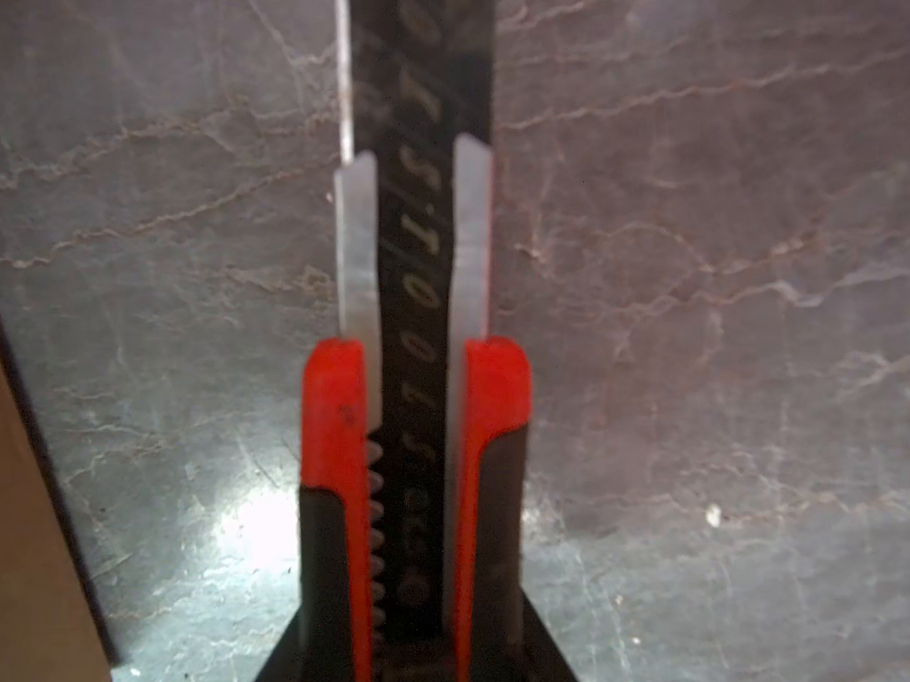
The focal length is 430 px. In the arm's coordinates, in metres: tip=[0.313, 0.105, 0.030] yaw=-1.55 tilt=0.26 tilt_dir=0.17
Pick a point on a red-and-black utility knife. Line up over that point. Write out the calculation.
Red-and-black utility knife: at (416, 662)
Going straight down, the gripper lands at: (405, 552)
Error right in the picture: about 0.003 m
Error up in the picture: about 0.015 m (measured parallel to the ground, though from here the point appears below the landing spot)
Picture right, in the arm's axes = (cos(yaw), sin(yaw)) = (cos(-1.55), sin(-1.55)) = (0.021, -1.000)
Picture up, in the arm's axes = (-sin(yaw), cos(yaw)) = (1.000, 0.021)
Move = error right * picture right + error up * picture up = 0.003 * (0.021, -1.000) + 0.015 * (1.000, 0.021) = (0.015, -0.003) m
Target = tip + move = (0.313, 0.105) + (0.015, -0.003) = (0.328, 0.102) m
Distance to move = sqrt(0.015^2 + (-0.003)^2) = 0.015 m
Lined up before the move (within 0.02 m)? 0.015 < 0.02, so yes
